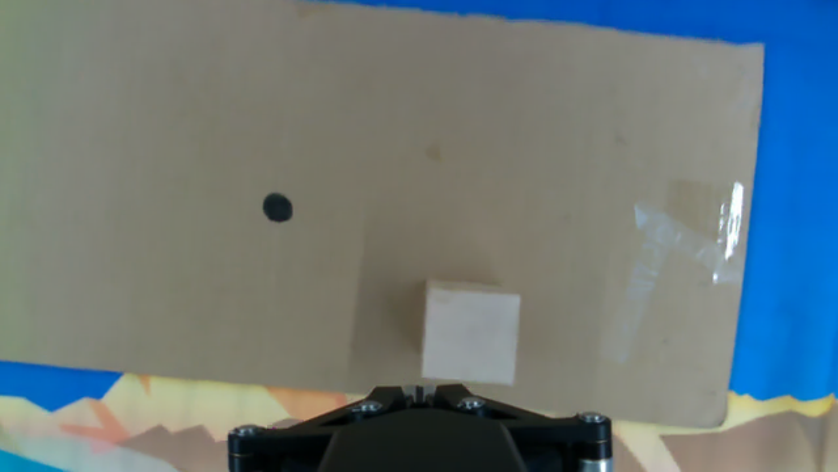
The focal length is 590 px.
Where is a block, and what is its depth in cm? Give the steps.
Position in the image: (469, 345)
Edges: (424, 329), (517, 336)
Apparent size = sqrt((517 - 424)^2 + (336 - 329)^2) = 93 px
Physical size ≈ 6.0 cm
Depth = focal length * physical size / apparent size = 590 * 6.0 / 93 = 38.1 cm
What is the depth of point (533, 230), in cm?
44.3
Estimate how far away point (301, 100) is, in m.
0.438
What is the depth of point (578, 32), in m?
0.441
